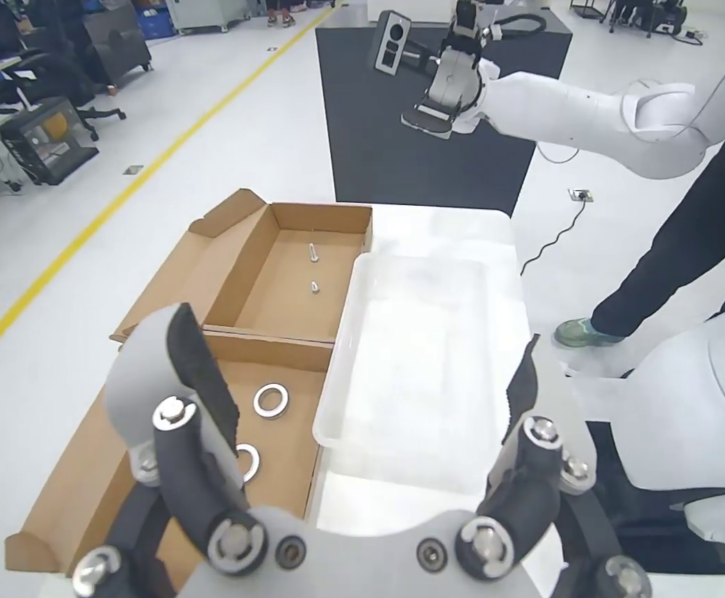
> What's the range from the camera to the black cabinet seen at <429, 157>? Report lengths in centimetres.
124.6 cm
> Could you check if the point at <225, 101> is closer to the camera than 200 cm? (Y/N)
N
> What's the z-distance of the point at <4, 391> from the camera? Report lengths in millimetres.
1255 mm
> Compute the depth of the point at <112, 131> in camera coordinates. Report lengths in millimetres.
2818 mm
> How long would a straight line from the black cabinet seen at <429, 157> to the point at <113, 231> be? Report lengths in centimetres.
183.4 cm
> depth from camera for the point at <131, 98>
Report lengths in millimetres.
3318 mm
